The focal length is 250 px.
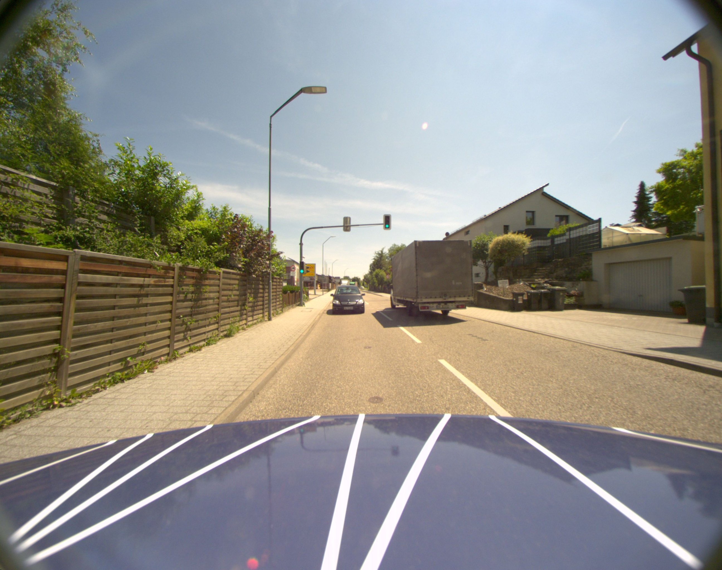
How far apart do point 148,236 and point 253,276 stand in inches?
115

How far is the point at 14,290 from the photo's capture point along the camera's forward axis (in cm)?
254

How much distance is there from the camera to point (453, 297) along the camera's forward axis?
9313mm

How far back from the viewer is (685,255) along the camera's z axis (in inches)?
358

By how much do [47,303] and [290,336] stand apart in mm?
5312

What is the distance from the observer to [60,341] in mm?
2953

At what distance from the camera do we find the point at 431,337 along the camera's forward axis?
25.9 feet

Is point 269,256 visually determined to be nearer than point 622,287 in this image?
Yes

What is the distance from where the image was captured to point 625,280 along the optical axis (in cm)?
1126

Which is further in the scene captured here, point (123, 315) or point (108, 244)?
point (108, 244)

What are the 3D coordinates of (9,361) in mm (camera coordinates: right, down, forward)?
(-3517, 731, 2527)

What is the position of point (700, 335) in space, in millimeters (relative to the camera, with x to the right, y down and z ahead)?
(8531, 1195, 6393)

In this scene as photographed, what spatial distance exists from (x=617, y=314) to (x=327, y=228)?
1565 centimetres

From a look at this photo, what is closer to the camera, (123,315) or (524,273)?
(123,315)

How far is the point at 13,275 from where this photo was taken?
2.52 m

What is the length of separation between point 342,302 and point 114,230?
9523mm

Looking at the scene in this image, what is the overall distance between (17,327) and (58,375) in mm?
729

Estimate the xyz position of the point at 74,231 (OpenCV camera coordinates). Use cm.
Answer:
(-497, -97, 438)

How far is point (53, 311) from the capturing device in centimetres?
288

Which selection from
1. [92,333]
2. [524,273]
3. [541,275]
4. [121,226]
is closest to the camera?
[92,333]

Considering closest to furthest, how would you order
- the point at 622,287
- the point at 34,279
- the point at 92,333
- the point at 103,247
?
the point at 34,279 → the point at 92,333 → the point at 103,247 → the point at 622,287

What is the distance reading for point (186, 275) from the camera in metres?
5.15

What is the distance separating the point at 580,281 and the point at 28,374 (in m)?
18.2
